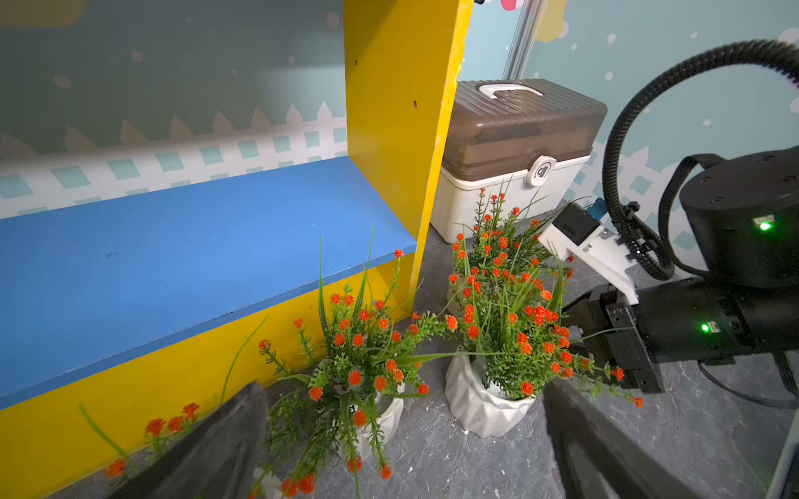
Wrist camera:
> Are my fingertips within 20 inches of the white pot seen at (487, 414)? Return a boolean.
true
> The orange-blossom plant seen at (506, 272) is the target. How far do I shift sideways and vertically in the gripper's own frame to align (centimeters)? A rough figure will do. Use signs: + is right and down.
10, 6
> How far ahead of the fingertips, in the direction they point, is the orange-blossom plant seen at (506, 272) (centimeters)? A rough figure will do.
17
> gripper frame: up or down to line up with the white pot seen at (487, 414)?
down
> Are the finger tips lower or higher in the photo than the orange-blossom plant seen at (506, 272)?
lower
